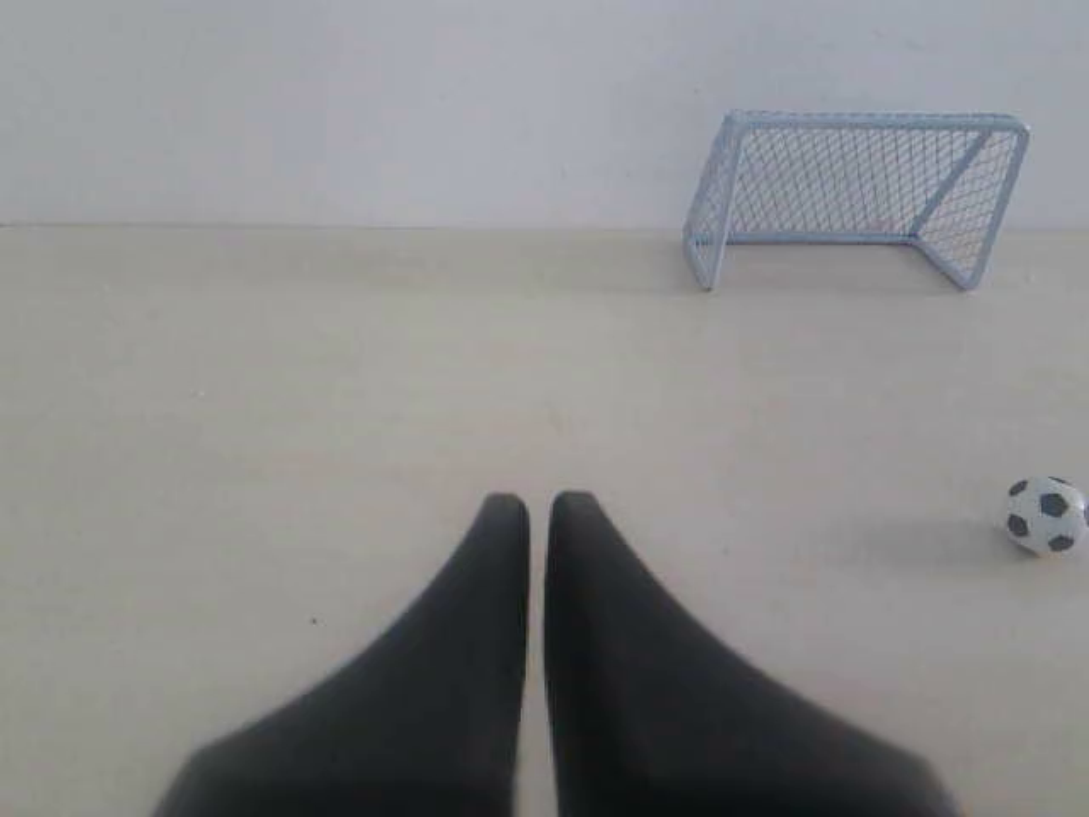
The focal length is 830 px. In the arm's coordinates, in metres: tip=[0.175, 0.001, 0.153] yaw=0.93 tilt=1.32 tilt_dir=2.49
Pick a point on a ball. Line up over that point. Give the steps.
Ball: pixel (1042, 516)
Going straight down, the gripper lands: below the image
Offset right in the image ≈ 0.224 m
Offset up in the image ≈ 0.187 m
Image right, in the arm's axes = (cos(yaw), sin(yaw)) = (cos(0.93), sin(0.93)) = (0.598, 0.802)
Image up, in the arm's axes = (-sin(yaw), cos(yaw)) = (-0.802, 0.598)
Move = offset right × image right + offset up × image up = 0.224 × (0.598, 0.802) + 0.187 × (-0.802, 0.598) = (-0.016, 0.291) m
Target = tip + move = (0.175, 0.001) + (-0.016, 0.291) = (0.159, 0.292) m
Distance to move = √((-0.016)² + 0.291²) = 0.291 m
Lined up before the move (within 0.02 m)? 0.291 ≥ 0.02, so no
